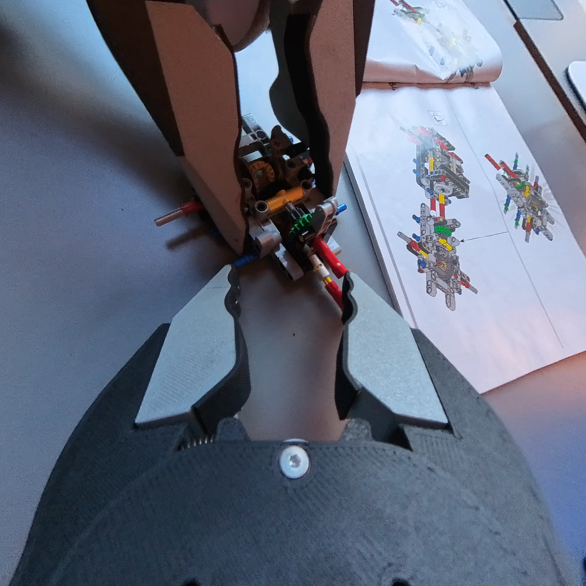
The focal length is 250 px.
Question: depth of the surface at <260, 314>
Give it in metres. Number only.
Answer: 0.149

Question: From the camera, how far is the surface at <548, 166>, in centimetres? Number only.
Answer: 24.1

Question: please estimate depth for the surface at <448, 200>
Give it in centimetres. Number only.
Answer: 20.0

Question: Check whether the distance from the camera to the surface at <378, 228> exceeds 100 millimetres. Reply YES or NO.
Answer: YES

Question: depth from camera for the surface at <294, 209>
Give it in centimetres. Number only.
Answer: 14.2

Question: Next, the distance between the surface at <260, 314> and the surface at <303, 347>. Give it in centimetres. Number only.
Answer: 3.3

